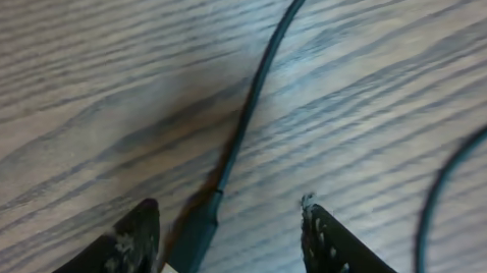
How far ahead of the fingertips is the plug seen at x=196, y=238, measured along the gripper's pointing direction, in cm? It's 2.7 cm.
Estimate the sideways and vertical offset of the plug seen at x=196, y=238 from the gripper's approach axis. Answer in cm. The gripper should go 1.6 cm to the left and 3.9 cm down.
